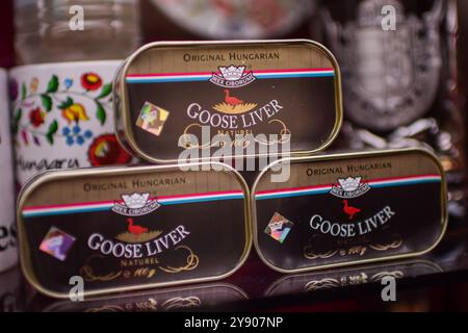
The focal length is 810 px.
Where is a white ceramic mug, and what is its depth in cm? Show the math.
Location: (63, 117)
Opposite edges: (52, 168), (76, 61)
Apparent span = √((76 - 52)² + (168 - 61)²) = 110 px
True span ≈ 6.4 cm
Depth = focal length · true span / apparent span = 810 · 6.4 / 110 = 47.1 cm
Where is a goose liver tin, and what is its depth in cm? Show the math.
Location: (132, 228)
Opposite edges: (20, 236), (247, 218)
Apparent span = √((247 - 20)² + (236 - 218)²) = 228 px
True span ≈ 12.1 cm
Depth = focal length · true span / apparent span = 810 · 12.1 / 228 = 43.0 cm
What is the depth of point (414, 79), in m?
0.542
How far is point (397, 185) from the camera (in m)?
0.466
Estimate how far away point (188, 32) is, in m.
0.631
